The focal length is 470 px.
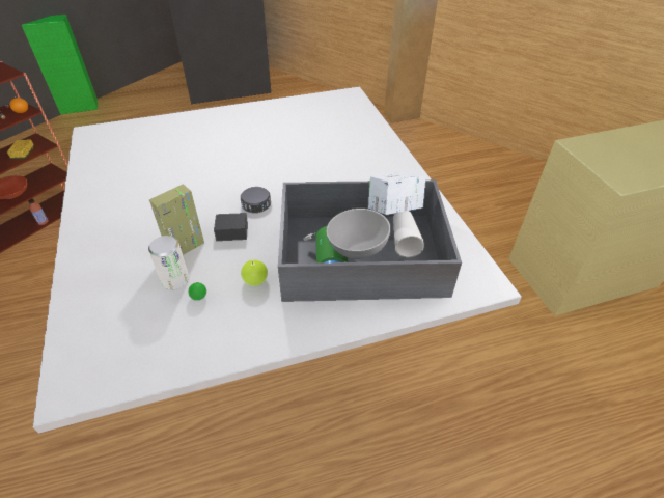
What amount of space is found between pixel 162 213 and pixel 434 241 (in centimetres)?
67.7

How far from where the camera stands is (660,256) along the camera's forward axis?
2.128 m

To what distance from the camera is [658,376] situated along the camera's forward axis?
6.547 ft

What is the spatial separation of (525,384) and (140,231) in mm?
1614

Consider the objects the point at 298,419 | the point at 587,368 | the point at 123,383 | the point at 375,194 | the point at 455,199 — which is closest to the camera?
the point at 123,383

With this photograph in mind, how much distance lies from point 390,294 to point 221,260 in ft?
1.418

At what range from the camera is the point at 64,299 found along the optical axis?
3.603 ft

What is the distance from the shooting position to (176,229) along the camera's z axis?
1.143 metres

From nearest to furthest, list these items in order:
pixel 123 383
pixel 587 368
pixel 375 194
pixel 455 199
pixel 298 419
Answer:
1. pixel 123 383
2. pixel 375 194
3. pixel 298 419
4. pixel 587 368
5. pixel 455 199

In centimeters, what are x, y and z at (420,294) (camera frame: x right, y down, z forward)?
(20.6, 10.5, 109.5)

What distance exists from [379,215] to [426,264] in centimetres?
17.5

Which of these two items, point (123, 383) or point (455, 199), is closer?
point (123, 383)

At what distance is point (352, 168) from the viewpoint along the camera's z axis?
147.4 cm

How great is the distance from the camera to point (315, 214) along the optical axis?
50.97 inches

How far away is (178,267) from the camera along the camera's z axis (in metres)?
1.081

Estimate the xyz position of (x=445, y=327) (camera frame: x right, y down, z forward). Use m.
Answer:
(0.522, 0.360, 2.166)

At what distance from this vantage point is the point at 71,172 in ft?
4.755

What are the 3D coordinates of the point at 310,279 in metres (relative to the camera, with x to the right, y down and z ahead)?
(-0.047, 0.068, 1.045)

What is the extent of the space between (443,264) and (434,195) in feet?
0.861

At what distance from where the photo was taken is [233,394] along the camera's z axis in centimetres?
192.3

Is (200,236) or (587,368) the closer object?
(200,236)

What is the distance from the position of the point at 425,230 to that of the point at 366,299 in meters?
0.292
